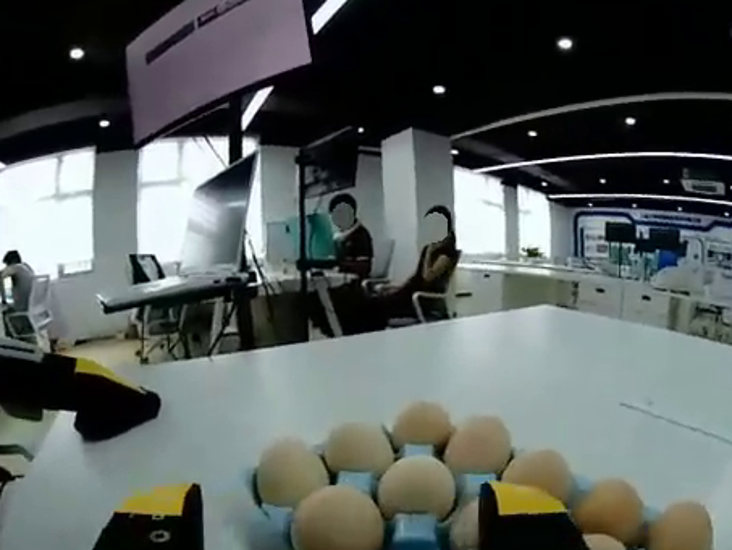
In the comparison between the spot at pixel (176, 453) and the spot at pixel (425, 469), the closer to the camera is the spot at pixel (425, 469).
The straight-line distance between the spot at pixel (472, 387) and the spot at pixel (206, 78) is 801 millimetres.
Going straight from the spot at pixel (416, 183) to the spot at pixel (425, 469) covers 4512 millimetres.
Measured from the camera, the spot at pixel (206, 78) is 624 millimetres away.
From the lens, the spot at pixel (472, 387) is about 377 millimetres away.
